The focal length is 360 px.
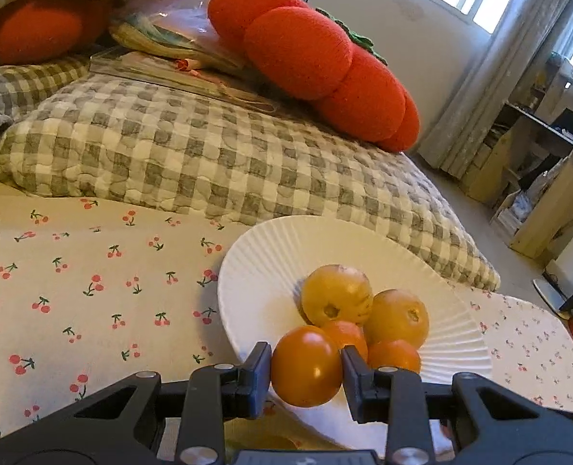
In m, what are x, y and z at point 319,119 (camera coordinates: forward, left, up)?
(0.483, -0.044, 0.158)

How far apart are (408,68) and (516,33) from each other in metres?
0.79

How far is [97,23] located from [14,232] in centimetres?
37.0

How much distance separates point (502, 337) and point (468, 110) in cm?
208.3

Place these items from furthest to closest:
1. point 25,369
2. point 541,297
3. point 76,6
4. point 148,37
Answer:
1. point 541,297
2. point 148,37
3. point 76,6
4. point 25,369

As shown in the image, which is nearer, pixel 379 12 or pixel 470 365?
pixel 470 365

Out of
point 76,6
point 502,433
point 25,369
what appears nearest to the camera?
point 502,433

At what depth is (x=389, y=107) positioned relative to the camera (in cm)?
42.9

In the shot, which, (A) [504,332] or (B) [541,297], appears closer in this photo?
(A) [504,332]

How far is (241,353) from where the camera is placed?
17.2 cm

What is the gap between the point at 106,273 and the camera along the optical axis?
0.766ft

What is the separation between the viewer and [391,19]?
6.256 ft

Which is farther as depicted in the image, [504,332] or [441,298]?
[504,332]

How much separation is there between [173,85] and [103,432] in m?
0.41

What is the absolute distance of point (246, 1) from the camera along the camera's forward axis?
0.38 m

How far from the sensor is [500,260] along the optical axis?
61.07 inches

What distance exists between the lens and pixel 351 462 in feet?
0.17

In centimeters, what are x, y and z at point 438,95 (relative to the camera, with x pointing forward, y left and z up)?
(217.5, -101.2, 96.0)

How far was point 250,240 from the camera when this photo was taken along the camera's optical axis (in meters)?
0.25

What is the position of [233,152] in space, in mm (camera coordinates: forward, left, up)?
(321, 48, 73)

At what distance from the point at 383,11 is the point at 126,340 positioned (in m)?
2.33

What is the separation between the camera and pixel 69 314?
0.20m

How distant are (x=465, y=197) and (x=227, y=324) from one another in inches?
91.65
